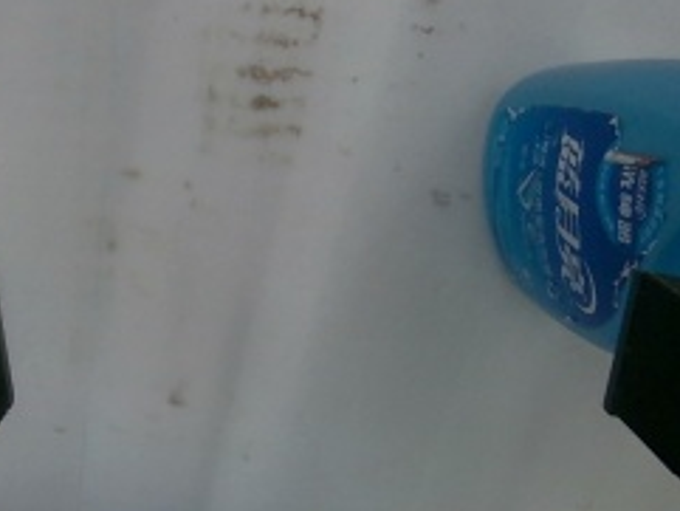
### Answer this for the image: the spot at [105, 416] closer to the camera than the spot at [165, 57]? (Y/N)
N

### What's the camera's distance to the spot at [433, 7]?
0.236 m

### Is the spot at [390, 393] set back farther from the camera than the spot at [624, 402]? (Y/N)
Y

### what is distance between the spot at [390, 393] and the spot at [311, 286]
0.061 m

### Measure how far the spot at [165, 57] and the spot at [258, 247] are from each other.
0.083 m

